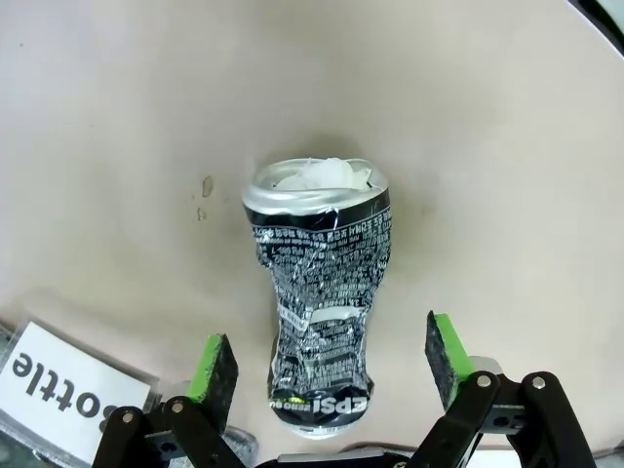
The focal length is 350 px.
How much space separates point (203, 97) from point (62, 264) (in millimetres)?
140

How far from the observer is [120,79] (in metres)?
0.140

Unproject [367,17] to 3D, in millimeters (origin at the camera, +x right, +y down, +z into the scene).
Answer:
(24, -95, 130)

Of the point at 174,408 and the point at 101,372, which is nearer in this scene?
the point at 174,408

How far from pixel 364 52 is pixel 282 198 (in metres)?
0.077

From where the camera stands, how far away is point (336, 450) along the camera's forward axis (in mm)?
261

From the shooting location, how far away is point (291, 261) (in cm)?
12.9

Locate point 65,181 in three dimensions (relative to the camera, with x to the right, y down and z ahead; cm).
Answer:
(-13.6, -3.2, 16.1)

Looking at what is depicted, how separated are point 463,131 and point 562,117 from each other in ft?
0.202

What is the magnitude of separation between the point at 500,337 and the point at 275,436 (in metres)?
0.185

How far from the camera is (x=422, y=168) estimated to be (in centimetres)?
16.0

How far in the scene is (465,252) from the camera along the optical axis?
179 millimetres

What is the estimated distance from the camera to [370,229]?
4.85 inches

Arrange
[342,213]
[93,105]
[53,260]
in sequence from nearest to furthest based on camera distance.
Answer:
[342,213], [93,105], [53,260]

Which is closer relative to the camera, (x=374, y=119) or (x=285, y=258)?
(x=285, y=258)

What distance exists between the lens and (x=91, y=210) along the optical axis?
6.64 inches

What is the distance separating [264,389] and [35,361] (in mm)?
170

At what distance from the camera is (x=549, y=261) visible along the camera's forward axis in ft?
0.597

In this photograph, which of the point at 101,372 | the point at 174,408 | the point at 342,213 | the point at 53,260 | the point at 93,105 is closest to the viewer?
the point at 174,408

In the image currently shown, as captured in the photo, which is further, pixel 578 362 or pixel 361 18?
pixel 578 362

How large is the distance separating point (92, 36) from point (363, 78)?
0.134m

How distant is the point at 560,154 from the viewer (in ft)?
0.505

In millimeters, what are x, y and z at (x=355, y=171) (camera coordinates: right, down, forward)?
(16, -25, 130)
